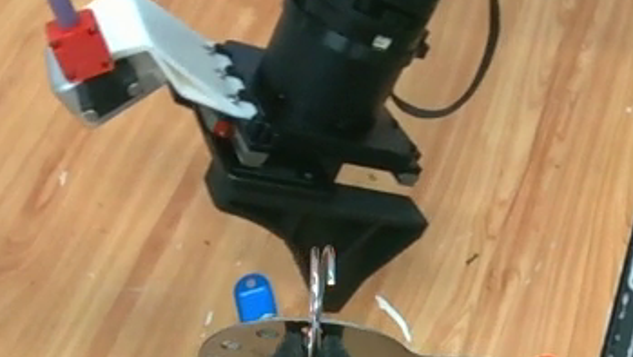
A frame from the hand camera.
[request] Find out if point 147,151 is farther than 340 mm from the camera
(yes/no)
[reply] yes
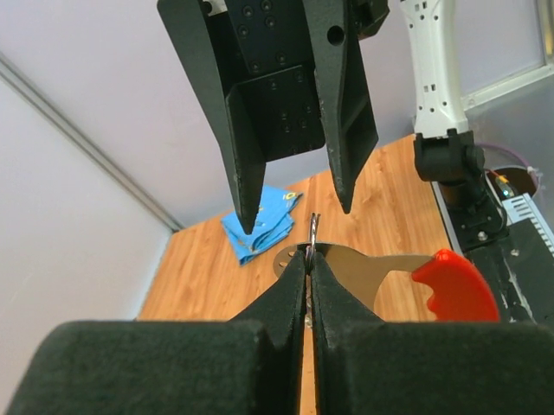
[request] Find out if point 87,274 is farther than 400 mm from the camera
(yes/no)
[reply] yes
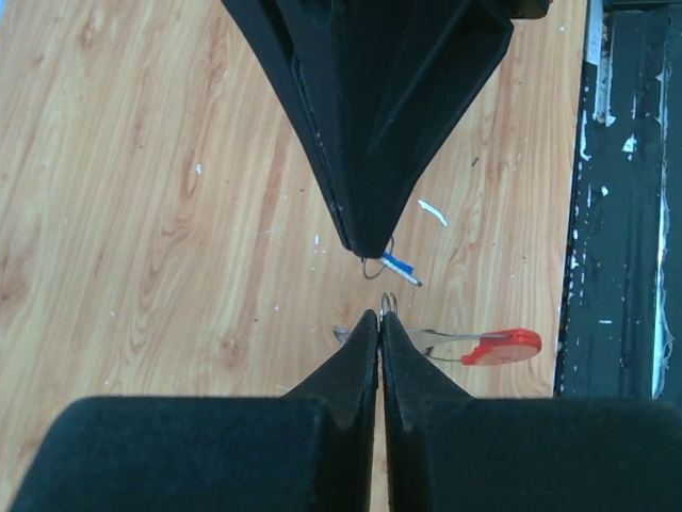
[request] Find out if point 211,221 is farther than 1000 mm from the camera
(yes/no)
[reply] no
